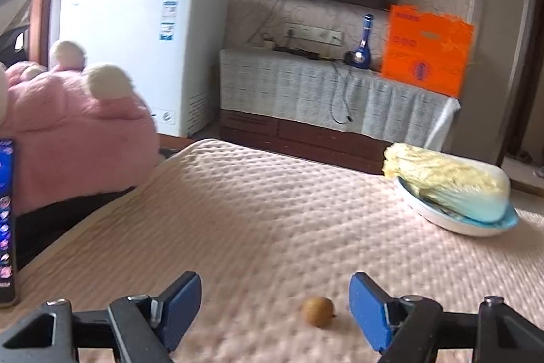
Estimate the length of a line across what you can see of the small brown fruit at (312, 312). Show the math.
Physical size ~ 2.6 cm
Opposite edges: (301, 312), (334, 312)
Apparent size = 334 - 301 = 33 px
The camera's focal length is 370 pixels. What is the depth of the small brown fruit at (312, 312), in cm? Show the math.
Distance from the camera = focal length * physical size / apparent size = 370 * 2.6 / 33 = 29.2 cm
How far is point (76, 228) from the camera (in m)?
0.335
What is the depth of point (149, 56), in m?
1.671
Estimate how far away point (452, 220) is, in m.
0.441
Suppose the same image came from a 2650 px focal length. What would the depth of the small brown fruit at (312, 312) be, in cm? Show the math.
Distance from the camera = focal length * physical size / apparent size = 2650 * 2.6 / 33 = 208.8 cm
